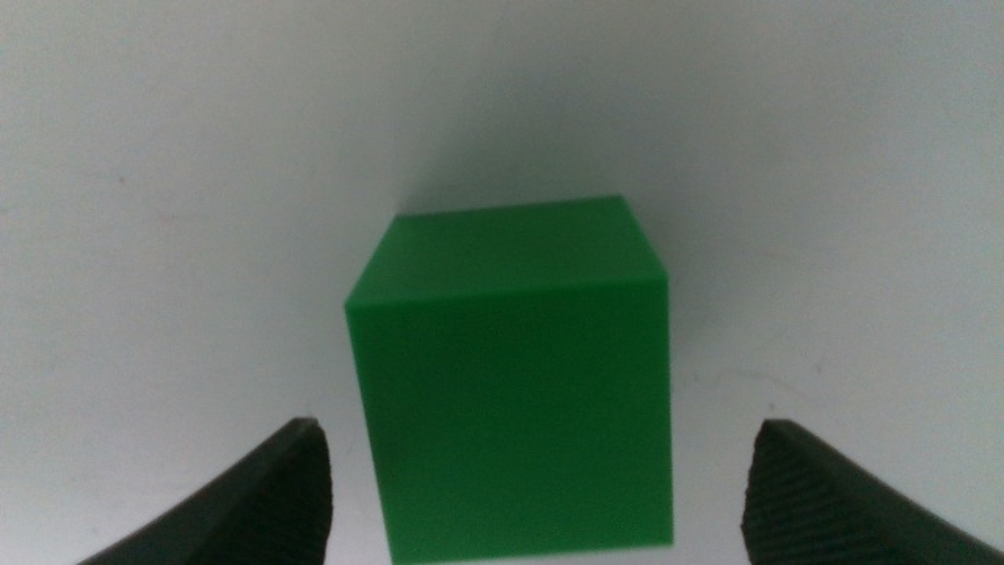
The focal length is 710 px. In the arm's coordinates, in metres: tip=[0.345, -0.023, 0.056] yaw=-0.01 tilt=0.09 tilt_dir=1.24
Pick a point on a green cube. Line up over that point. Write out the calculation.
Green cube: at (507, 305)
Going straight down, the gripper lands at: (535, 477)
Error right in the image ≈ -0.005 m
Error up in the image ≈ 0.032 m
Image right, in the arm's axes = (cos(yaw), sin(yaw)) = (cos(-0.01), sin(-0.01)) = (1.000, -0.010)
Image up, in the arm's axes = (-sin(yaw), cos(yaw)) = (0.010, 1.000)
Move = error right * image right + error up * image up = -0.005 * (1.000, -0.010) + 0.032 * (0.010, 1.000) = (-0.005, 0.032) m
Goal = tip + move = (0.345, -0.023) + (-0.005, 0.032) = (0.340, 0.009) m
Length of the move = sqrt((-0.005)^2 + 0.032^2) = 0.032 m
Lined up already (within 0.02 m)? 0.032 >= 0.02, so no
